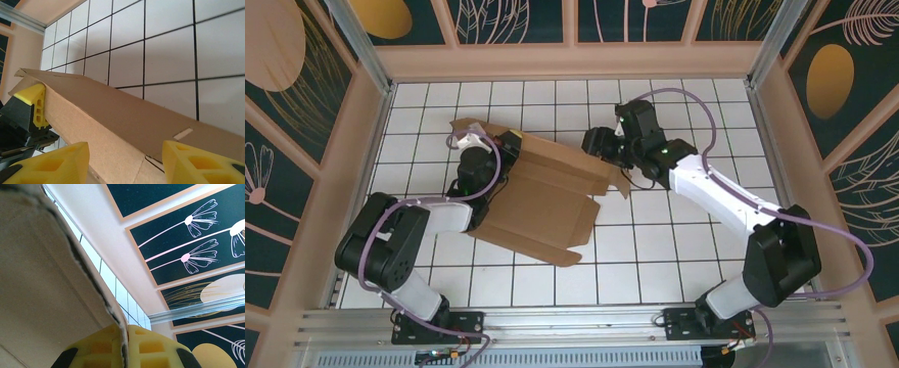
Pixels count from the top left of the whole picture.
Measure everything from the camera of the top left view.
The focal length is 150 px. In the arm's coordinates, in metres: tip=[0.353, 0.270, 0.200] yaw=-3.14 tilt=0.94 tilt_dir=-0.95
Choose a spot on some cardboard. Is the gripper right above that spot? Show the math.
Cardboard: pixel (115, 130)
Spot straight below the gripper: (153, 145)
Gap right in the picture: about -0.035 m
Gap up in the picture: about 0.013 m
Picture right, in the arm's axes = (cos(yaw), sin(yaw)) = (cos(-3.14), sin(-3.14)) = (-1.000, -0.002)
Picture up, in the arm's axes = (-sin(yaw), cos(yaw)) = (0.002, -1.000)
Move = gap right * picture right + gap up * picture up = -0.035 * (-1.000, -0.002) + 0.013 * (0.002, -1.000) = (0.035, -0.013) m
Target = tip + move = (0.353, 0.270) + (0.035, -0.013) = (0.388, 0.257) m
Distance to move = sqrt(0.035^2 + (-0.013)^2) = 0.037 m
Lined up (within 0.02 m)? 0.037 >= 0.02, so no
